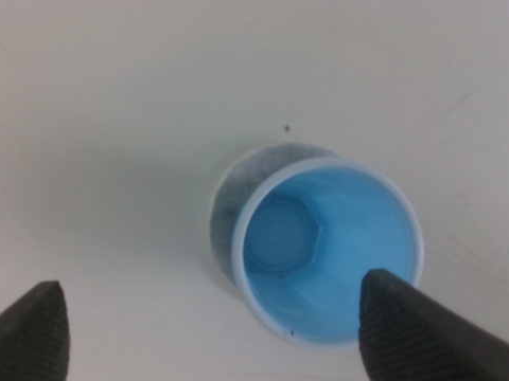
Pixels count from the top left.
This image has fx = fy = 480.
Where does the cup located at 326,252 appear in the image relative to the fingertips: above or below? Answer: above
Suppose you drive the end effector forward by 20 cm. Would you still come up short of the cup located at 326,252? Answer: no
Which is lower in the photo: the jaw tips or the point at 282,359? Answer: the point at 282,359
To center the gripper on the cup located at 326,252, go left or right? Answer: right
